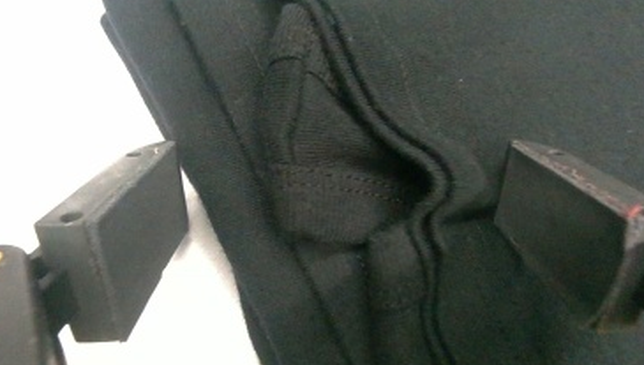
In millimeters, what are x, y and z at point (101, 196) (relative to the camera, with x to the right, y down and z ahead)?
(-38, 2, 65)

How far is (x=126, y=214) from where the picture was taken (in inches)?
2.64

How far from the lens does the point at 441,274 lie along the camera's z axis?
83 mm

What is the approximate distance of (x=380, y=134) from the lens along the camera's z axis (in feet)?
0.276

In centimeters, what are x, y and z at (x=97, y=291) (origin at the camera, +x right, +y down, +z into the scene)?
(-3.6, 1.8, 6.1)

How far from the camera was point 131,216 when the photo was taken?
0.069 metres

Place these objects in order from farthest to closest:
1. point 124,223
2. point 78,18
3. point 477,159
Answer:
point 78,18 → point 477,159 → point 124,223

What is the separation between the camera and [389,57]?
9.0 cm

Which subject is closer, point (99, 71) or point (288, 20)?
point (288, 20)

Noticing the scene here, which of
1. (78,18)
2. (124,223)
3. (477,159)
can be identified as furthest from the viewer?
(78,18)

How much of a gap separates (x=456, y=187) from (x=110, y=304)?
2.76 inches

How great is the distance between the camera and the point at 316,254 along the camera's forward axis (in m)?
0.084

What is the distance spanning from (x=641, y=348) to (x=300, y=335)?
0.075 meters

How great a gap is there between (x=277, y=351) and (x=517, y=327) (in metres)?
0.052

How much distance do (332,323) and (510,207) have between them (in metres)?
0.046

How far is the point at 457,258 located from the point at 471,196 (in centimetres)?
1.4

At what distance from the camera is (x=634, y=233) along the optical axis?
5.8cm

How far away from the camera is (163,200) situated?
0.080 meters

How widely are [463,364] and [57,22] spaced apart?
0.138 metres

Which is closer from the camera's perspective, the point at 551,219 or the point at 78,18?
the point at 551,219

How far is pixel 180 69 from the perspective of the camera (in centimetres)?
9.2

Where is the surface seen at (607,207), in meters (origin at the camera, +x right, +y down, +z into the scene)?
(0.046, 0.004, 0.062)

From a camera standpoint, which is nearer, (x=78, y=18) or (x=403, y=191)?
(x=403, y=191)
